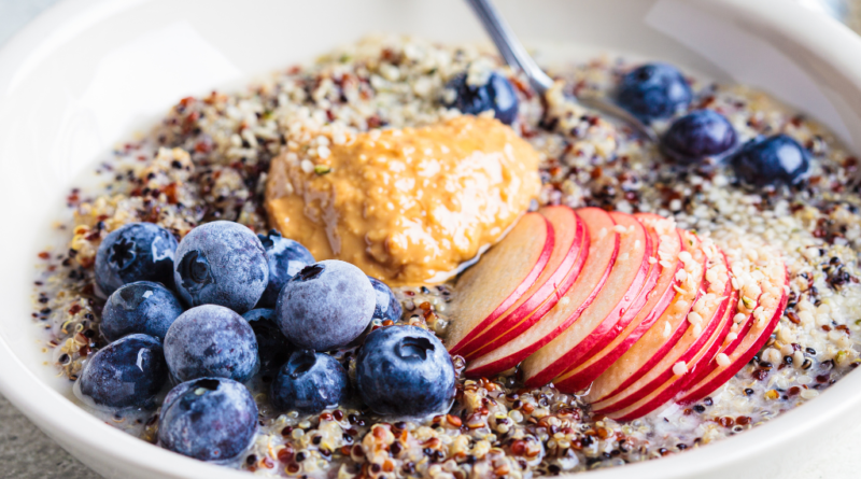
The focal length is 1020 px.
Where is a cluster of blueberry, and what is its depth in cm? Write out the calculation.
Position in the image: (248, 334)
Edge pixels: (102, 318), (451, 363)
Size in the image = sqrt((451 - 102)^2 + (363 - 318)^2) = 352 px
True size ≈ 5.4 cm
Depth = focal length * true size / size in the image = 1020 * 5.4 / 352 = 15.6 cm
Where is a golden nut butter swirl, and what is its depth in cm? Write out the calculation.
Position in the image: (406, 197)
Edge pixels: (270, 216), (539, 180)
Size in the image = sqrt((539 - 270)^2 + (216 - 180)^2) = 271 px
True size ≈ 5.1 cm
Depth = focal length * true size / size in the image = 1020 * 5.1 / 271 = 19.2 cm
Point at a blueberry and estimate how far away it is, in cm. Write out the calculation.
Position in the image: (405, 372)
Edge pixels: (358, 352), (453, 393)
Size in the image = sqrt((453 - 358)^2 + (393 - 352)^2) = 103 px
True size ≈ 1.6 cm
Depth = focal length * true size / size in the image = 1020 * 1.6 / 103 = 15.8 cm
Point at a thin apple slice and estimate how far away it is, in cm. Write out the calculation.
Position in the image: (644, 314)
Edge pixels: (573, 392), (678, 233)
Size in the image = sqrt((678 - 573)^2 + (392 - 233)^2) = 191 px
True size ≈ 3.1 cm
Depth = focal length * true size / size in the image = 1020 * 3.1 / 191 = 16.6 cm
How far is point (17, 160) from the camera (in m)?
0.195
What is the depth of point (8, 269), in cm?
18.3
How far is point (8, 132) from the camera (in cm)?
19.4
